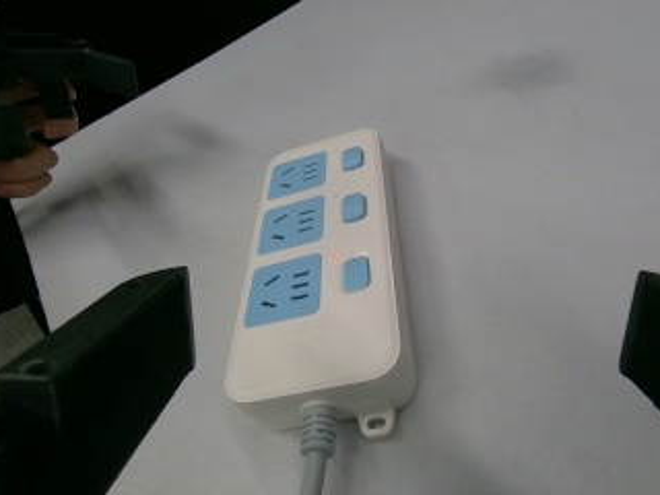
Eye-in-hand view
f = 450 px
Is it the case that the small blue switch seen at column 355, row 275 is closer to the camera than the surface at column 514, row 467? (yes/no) no
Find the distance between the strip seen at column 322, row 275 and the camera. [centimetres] about 19.5 cm
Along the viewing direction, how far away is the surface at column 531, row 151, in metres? about 0.244 m
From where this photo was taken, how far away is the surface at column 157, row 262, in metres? about 0.302 m
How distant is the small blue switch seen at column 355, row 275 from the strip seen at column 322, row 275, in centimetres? about 1.6 cm
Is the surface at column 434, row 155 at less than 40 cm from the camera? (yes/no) yes
